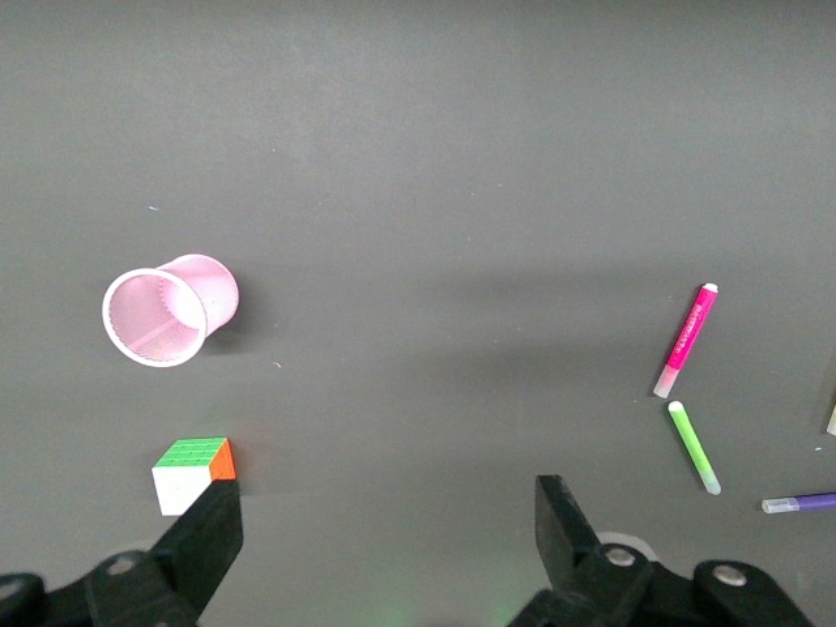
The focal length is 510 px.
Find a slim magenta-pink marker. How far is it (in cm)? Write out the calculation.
Location: (707, 297)
Opposite edges: (660, 395), (712, 284)
Apparent span = √((712 - 660)² + (395 - 284)²) = 123 px
True span ≈ 13.1 cm
Depth = focal length · true span / apparent span = 510 · 13.1 / 123 = 54.3 cm
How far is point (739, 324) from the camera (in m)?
0.540
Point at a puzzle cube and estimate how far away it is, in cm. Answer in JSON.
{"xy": [190, 464], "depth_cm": 53.8}
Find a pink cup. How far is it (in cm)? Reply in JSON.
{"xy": [161, 312], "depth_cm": 52.1}
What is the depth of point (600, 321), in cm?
54.0
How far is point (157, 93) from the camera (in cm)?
47.8
